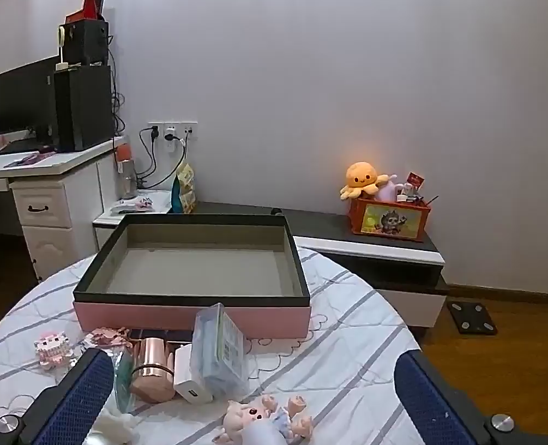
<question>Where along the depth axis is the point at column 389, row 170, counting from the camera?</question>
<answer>Roughly 1.512 meters</answer>
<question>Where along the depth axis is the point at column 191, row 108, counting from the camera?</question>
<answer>Roughly 1.476 meters</answer>
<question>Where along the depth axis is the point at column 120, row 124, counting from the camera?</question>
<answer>Roughly 1.522 meters</answer>
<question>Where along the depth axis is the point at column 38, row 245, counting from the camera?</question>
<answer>Roughly 1.188 meters</answer>
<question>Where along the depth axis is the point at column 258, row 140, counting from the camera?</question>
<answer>Roughly 1.514 meters</answer>
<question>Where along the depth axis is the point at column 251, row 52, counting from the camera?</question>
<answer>Roughly 1.359 meters</answer>
